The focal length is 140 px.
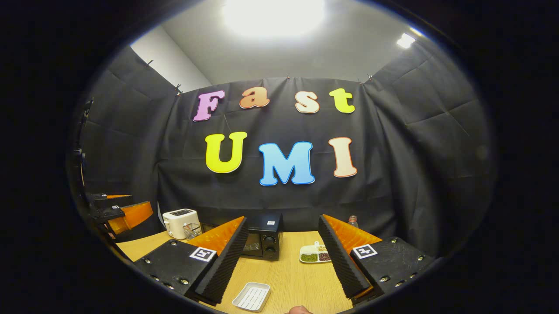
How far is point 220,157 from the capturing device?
88.2cm

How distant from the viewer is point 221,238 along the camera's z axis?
0.092 m

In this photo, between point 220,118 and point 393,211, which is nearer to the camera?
point 393,211

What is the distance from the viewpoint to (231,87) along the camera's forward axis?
1026 mm

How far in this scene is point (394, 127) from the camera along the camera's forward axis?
0.725 m

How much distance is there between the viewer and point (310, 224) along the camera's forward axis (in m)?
0.732

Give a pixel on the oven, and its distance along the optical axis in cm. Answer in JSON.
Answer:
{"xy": [263, 241], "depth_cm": 40.7}

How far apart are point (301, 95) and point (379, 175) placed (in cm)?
87.4

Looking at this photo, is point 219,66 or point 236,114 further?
point 219,66

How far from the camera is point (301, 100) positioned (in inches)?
37.72

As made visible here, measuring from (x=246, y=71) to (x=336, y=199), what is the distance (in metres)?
2.642

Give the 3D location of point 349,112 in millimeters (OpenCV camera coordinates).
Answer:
(522, -411, 914)

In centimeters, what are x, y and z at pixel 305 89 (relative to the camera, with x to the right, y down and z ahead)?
(20.2, -65.7, 99.7)

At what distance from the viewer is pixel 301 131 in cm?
88.8

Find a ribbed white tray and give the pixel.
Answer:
[251,297]

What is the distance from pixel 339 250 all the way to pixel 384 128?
1.081 metres

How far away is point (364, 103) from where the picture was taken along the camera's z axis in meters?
0.933

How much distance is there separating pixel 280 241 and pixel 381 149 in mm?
902
